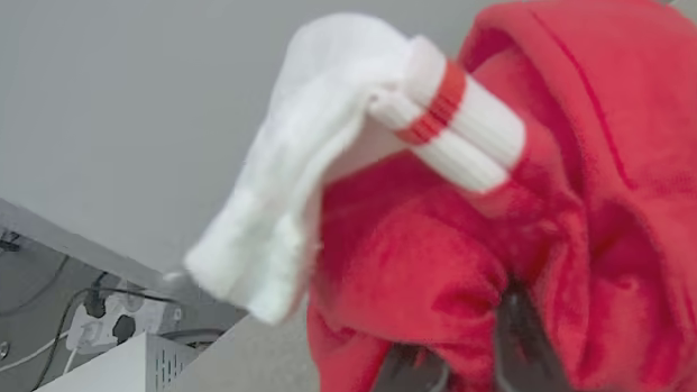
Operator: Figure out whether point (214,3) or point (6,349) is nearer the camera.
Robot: Looking at point (6,349) and point (214,3), the camera sits closer to point (214,3).
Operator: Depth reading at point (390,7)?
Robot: The range from the camera to point (390,7) is 48.7 cm.
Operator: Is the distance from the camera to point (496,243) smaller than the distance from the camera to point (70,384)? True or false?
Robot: True.
